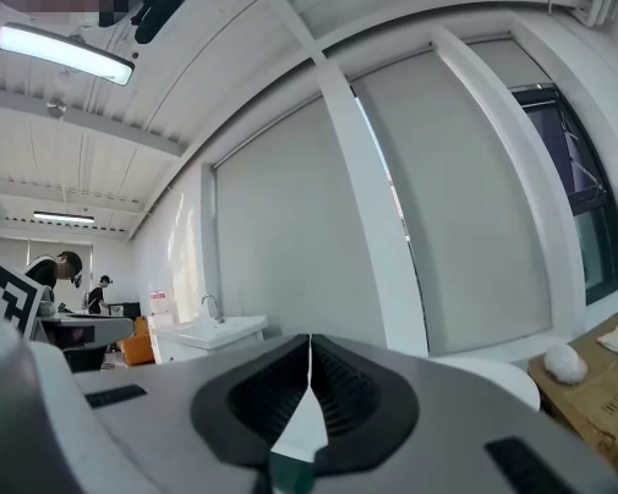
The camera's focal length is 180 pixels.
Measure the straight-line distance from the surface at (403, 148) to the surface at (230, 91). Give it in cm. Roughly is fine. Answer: 163 cm
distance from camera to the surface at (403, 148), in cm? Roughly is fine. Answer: 102 cm
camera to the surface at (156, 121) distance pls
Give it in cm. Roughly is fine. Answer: 140 cm
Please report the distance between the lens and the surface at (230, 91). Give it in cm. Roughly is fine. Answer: 137 cm
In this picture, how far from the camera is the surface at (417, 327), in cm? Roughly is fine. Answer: 81 cm
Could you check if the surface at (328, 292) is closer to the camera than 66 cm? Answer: no
